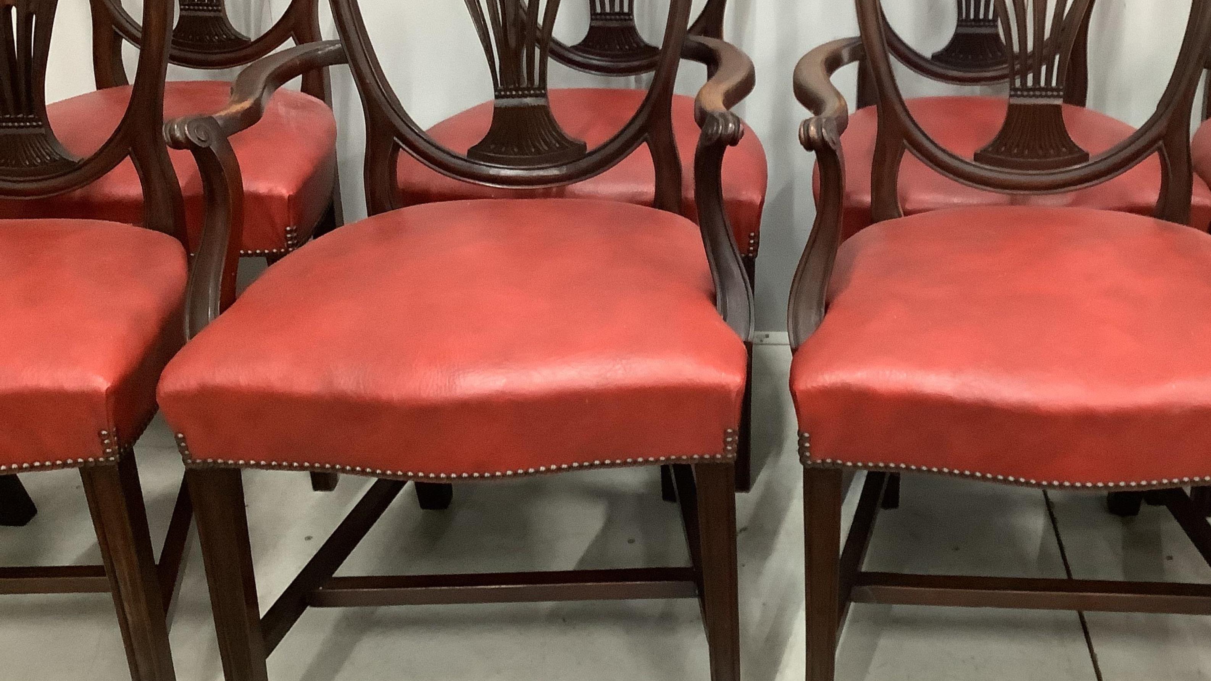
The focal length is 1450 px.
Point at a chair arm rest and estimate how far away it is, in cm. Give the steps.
Position in the image: (708, 173)
Opposite edges: (715, 39), (734, 330)
Apparent size = √((734 − 715)² + (330 − 39)²) = 292 px
True size ≈ 29.6 cm
Depth = focal length × true size ÷ apparent size = 1450 × 29.6 ÷ 292 = 147.0 cm
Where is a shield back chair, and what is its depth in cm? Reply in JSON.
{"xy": [1062, 279], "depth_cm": 146.4}
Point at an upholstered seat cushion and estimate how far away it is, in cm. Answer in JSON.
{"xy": [1074, 358], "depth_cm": 134.3}
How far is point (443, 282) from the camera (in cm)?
145.1
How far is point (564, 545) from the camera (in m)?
1.849
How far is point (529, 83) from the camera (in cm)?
170.8
